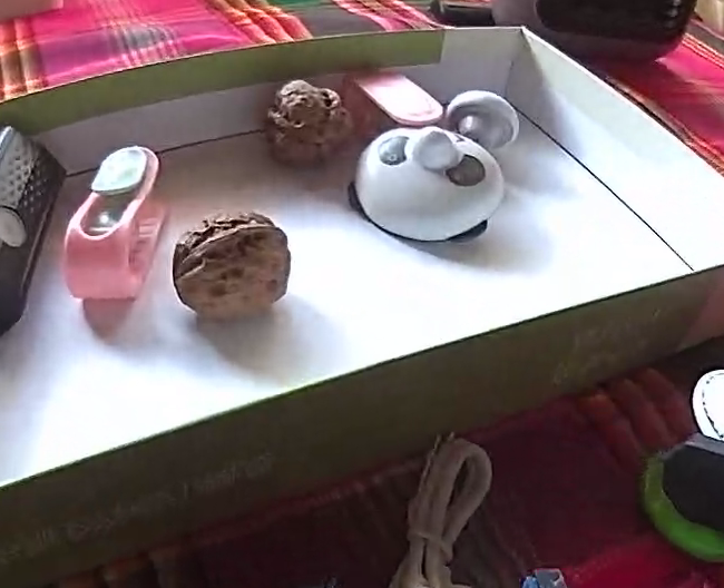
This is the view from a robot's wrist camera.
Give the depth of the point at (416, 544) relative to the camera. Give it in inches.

5.1 in

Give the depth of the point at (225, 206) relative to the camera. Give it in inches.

8.3 in

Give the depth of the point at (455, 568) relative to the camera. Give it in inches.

5.2 in

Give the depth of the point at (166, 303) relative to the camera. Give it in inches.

7.0 in

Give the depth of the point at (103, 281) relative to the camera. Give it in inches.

6.6 in

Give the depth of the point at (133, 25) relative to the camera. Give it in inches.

12.9 in

